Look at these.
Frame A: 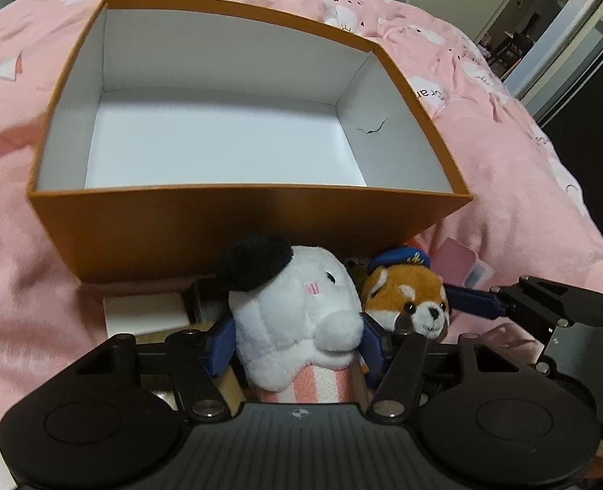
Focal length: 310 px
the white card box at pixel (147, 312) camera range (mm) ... 194
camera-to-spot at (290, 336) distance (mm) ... 129
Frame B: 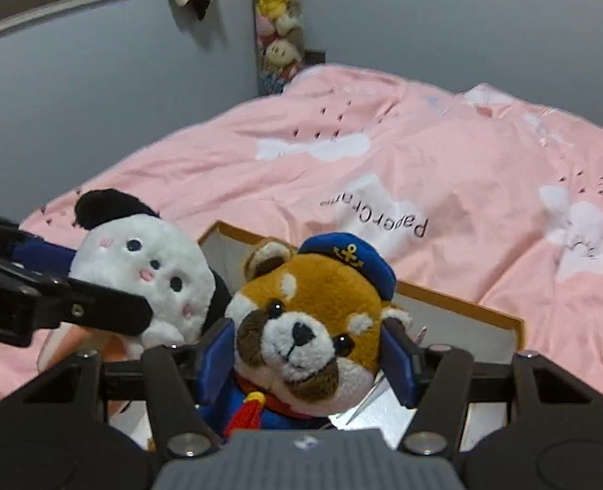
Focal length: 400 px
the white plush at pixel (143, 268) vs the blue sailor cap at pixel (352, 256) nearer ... blue sailor cap
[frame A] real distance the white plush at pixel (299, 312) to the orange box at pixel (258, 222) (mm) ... 59
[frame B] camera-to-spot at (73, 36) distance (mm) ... 1190
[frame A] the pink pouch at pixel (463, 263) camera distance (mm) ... 247
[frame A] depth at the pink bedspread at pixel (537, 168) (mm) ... 269
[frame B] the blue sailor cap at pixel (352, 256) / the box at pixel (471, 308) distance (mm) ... 227
